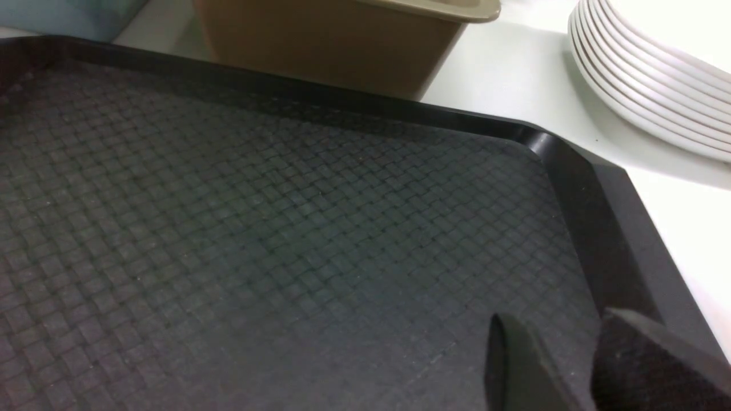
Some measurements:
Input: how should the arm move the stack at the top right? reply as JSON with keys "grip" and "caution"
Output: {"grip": "support from underneath and keep level", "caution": "move slowly so the stack doesn't slide"}
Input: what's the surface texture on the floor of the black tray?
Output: woven, basket-like crosshatch
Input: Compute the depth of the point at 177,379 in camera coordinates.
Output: 8.3 inches
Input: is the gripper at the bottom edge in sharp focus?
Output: no, it's blurry
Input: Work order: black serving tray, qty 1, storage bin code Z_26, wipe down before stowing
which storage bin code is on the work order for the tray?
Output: Z_26
